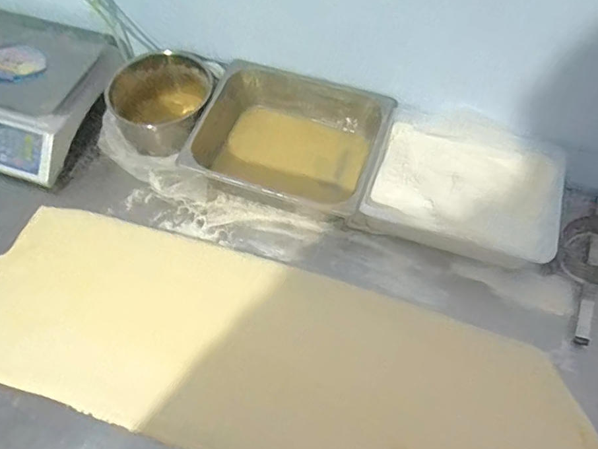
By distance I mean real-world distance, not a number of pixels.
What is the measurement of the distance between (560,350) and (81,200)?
88.2 cm

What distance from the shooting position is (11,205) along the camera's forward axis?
894mm

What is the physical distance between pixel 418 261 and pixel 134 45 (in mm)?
720

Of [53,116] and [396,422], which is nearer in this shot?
[396,422]

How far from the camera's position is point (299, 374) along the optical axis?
705 millimetres

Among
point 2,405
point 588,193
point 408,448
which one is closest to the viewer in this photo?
point 408,448

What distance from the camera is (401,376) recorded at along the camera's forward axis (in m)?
0.680

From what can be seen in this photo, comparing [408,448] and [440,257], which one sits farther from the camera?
[440,257]

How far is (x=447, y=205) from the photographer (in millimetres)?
779

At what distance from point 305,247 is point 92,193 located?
434 mm

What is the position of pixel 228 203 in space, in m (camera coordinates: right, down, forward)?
(-0.132, -0.040, 0.872)

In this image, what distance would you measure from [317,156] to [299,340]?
1.195ft

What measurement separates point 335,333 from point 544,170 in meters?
0.443

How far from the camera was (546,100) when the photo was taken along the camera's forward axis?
0.759 metres

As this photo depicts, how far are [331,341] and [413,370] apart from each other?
12.8 cm

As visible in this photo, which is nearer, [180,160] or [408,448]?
[408,448]

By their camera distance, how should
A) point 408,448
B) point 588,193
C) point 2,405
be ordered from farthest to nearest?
1. point 588,193
2. point 2,405
3. point 408,448

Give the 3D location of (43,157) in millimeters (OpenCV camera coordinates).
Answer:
(-482, -126, 876)

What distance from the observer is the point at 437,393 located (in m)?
0.663

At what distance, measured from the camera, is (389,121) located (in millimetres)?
841

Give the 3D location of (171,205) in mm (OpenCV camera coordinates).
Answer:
(-238, -35, 870)

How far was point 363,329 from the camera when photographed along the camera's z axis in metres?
0.718

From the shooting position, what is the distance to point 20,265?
2.702 ft
